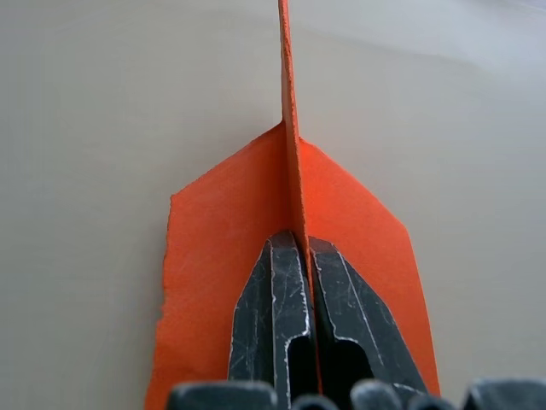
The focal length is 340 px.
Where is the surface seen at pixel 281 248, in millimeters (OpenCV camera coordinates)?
(2, 11, 80)

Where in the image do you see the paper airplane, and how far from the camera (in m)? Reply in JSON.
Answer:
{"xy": [222, 255], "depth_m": 0.113}

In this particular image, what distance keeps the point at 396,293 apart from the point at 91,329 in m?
0.106

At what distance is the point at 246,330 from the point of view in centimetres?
6.2

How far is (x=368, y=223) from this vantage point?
5.08 inches

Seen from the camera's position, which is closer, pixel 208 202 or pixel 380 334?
pixel 380 334

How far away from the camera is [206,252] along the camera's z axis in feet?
0.382

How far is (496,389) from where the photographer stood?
0.048 meters

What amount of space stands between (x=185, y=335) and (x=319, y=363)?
5.4 centimetres

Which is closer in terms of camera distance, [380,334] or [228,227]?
[380,334]

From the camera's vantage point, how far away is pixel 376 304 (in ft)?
0.219

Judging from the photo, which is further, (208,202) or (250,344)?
(208,202)

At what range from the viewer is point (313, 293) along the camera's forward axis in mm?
69

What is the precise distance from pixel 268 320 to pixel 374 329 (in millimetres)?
20

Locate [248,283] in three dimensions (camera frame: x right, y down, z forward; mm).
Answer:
(-5, 18, 74)

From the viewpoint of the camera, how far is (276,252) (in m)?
0.079

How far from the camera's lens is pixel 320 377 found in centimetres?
6.2
